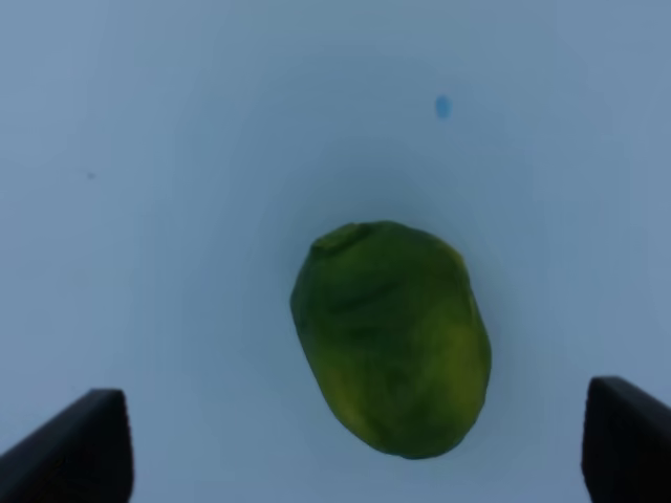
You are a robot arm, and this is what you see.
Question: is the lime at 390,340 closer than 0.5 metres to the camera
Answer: Yes

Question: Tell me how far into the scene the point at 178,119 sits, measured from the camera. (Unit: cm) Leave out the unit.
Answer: 23.9

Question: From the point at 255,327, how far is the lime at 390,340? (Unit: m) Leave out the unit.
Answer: 0.076

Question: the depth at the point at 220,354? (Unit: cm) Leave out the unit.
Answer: 25.5

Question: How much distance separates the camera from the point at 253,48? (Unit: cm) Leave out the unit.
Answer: 24.2

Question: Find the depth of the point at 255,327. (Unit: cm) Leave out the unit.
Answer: 25.6

